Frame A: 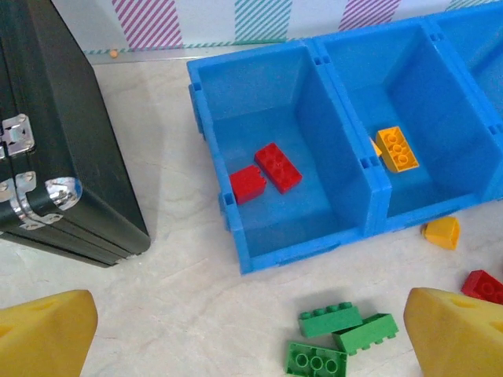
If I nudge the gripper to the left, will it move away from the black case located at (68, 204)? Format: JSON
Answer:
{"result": false}
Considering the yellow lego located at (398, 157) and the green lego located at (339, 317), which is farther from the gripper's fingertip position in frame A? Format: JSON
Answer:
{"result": "yellow lego"}
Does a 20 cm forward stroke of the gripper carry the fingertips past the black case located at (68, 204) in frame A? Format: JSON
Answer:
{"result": true}
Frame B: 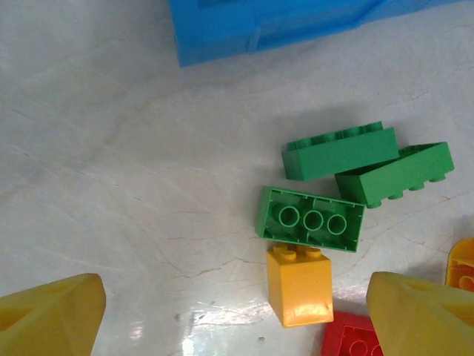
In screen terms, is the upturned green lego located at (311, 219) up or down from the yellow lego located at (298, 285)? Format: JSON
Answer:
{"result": "up"}
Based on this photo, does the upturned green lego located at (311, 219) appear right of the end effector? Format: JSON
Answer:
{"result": true}
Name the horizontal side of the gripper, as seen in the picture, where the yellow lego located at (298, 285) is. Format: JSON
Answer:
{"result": "right"}
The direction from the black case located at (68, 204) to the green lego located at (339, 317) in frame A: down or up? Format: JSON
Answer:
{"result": "down"}
